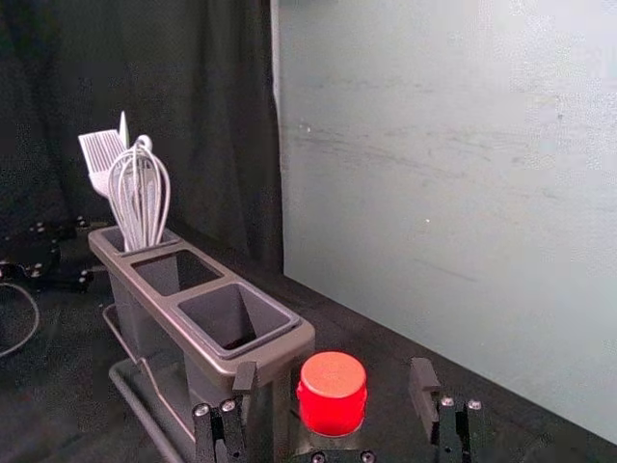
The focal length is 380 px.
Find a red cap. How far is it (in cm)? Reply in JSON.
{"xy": [333, 390], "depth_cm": 15.9}
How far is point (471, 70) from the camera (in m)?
0.61
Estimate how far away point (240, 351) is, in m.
0.19
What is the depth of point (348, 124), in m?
0.81
